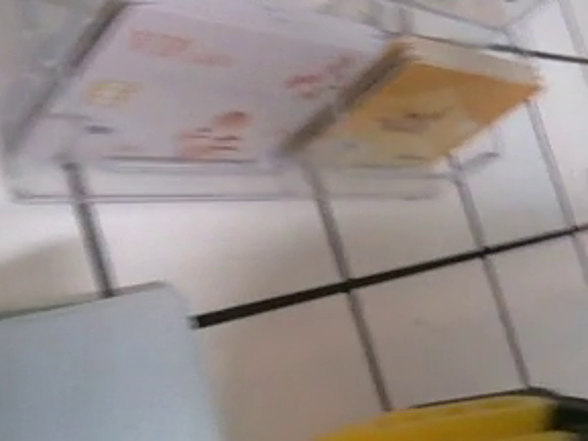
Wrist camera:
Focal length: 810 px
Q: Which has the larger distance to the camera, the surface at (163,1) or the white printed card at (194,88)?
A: The white printed card at (194,88)
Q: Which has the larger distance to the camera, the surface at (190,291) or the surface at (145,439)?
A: The surface at (190,291)
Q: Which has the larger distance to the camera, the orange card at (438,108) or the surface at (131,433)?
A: The orange card at (438,108)
